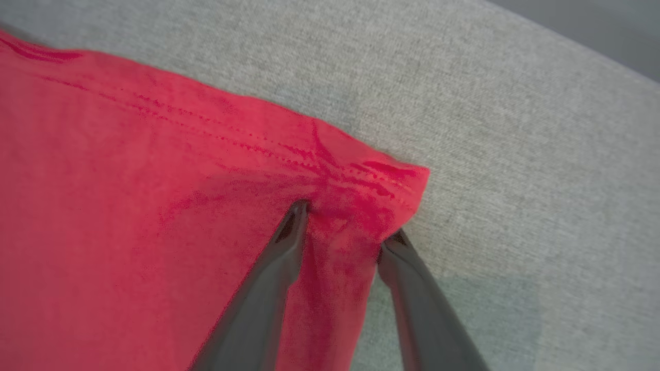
The camera's distance to the surface at [456, 51] comes out to 9.8cm.
Relative to the camera, the surface at [488, 98] sits at a depth of 9.7cm.
Measured from the camera, the surface at [590, 256] is 9.8cm away.
The real-world distance between the surface at [342, 101] and the surface at [590, 256] is approximately 12.0cm.
